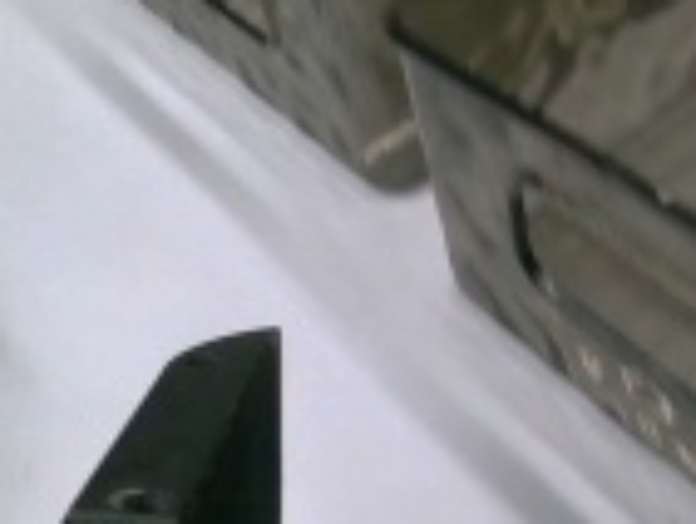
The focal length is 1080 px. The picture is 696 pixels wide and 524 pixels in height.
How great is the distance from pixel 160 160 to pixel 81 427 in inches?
3.35

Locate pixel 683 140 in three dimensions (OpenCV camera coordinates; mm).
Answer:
(83, -30, 263)

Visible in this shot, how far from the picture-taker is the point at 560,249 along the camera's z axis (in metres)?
0.194

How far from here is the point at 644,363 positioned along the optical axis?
0.621ft

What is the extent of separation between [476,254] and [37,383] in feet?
0.371

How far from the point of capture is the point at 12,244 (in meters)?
0.297

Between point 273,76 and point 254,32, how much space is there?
0.043 ft

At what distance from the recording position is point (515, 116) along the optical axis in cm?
17.5

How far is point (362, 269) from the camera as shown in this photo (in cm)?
26.1

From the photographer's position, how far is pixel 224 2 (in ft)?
0.952

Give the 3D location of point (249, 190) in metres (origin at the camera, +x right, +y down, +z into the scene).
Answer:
(-0.026, -0.018, 0.288)

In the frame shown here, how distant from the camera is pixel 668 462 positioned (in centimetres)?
20.6

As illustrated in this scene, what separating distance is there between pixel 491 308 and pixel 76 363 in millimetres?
102

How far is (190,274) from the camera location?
0.274m

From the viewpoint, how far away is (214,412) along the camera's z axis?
85 millimetres

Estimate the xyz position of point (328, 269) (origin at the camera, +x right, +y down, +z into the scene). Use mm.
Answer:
(-4, 2, 264)
